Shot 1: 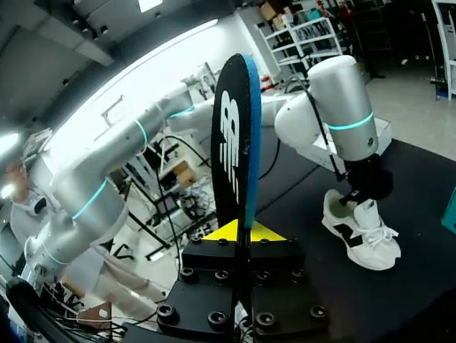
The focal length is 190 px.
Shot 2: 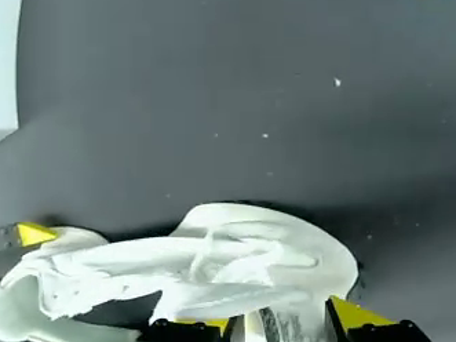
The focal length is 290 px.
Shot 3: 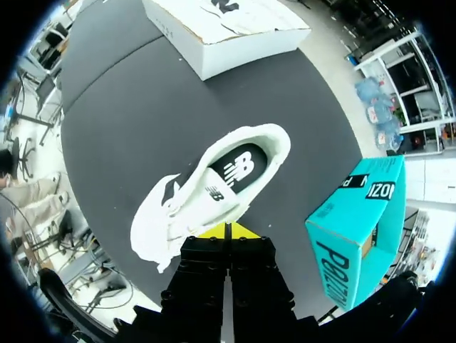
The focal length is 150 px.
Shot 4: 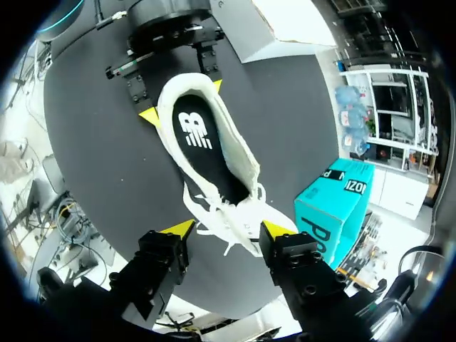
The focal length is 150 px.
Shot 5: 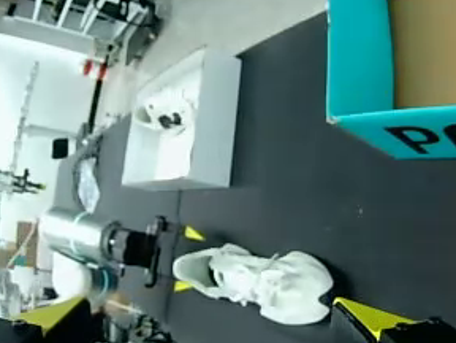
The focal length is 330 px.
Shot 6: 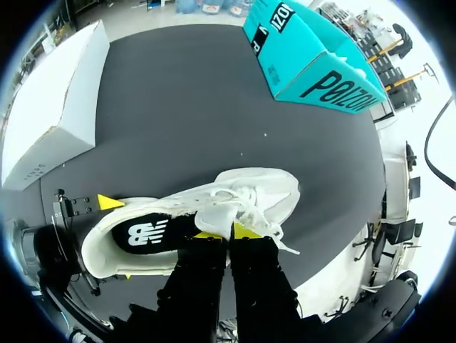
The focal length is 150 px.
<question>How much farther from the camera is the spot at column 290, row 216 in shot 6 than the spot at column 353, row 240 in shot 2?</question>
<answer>0.07 meters</answer>
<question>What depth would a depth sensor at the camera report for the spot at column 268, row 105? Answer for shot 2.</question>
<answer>About 0.19 meters</answer>
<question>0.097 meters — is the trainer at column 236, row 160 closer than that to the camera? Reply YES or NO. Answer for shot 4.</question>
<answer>NO</answer>
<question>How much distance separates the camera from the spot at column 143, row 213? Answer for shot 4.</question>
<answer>About 0.22 meters</answer>
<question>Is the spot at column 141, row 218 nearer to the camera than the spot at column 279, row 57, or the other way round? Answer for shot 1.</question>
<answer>The spot at column 141, row 218</answer>
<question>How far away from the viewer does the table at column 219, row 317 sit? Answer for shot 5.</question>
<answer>About 0.64 meters</answer>
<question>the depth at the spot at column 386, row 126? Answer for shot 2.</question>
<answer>About 0.17 meters</answer>
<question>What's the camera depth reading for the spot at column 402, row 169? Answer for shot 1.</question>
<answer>About 0.45 meters</answer>
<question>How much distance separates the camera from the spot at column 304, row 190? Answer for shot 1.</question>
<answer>About 0.68 meters</answer>
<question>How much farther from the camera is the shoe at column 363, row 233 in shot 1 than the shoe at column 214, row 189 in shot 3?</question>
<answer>0.18 meters</answer>
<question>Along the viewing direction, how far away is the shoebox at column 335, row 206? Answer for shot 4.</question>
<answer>About 0.28 meters</answer>
